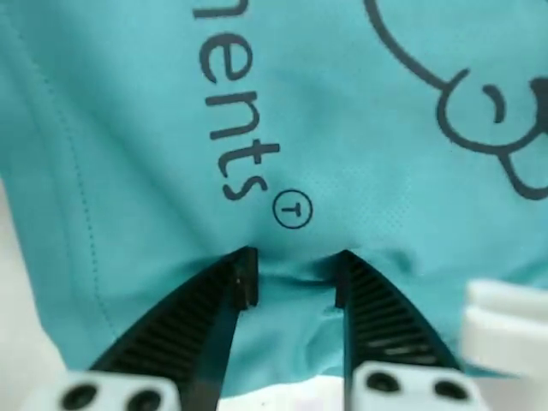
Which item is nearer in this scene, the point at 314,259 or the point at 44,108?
the point at 44,108

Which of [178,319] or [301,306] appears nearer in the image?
[178,319]

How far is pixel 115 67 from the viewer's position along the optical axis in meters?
0.093

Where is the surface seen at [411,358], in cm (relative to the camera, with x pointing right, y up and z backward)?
(2.9, -3.2, -8.2)

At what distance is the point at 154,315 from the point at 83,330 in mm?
41

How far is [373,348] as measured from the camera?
8.5 centimetres

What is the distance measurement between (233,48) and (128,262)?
0.224ft

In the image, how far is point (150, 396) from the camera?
0.074 metres

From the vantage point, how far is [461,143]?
0.108 metres

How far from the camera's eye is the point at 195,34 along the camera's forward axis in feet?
0.306

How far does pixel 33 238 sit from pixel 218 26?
7.9 cm

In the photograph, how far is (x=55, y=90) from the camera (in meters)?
0.098

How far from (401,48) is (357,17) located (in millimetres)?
14

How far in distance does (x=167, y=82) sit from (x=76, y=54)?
0.022 m

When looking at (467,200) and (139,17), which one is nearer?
(139,17)

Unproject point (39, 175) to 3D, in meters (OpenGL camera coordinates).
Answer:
(-0.064, 0.008, -0.106)

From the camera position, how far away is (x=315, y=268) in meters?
0.122

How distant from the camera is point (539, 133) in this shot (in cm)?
10.6

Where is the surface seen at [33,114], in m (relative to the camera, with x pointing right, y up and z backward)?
(-0.062, 0.024, -0.101)

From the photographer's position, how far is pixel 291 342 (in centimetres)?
12.9

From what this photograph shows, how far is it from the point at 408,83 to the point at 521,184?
0.046 metres
